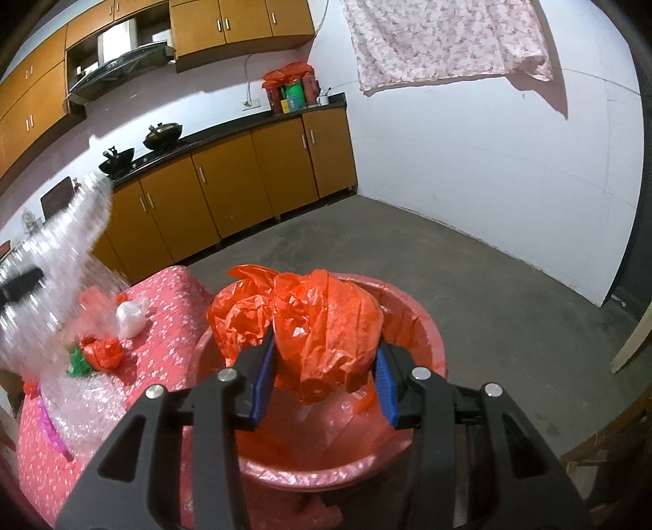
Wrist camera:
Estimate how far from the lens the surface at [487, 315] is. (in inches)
Around 30.7 in
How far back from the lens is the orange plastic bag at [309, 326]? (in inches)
Around 3.8 in
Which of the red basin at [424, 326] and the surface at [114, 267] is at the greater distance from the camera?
The surface at [114, 267]
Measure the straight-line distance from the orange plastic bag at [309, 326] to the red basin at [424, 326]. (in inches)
Around 7.6 in
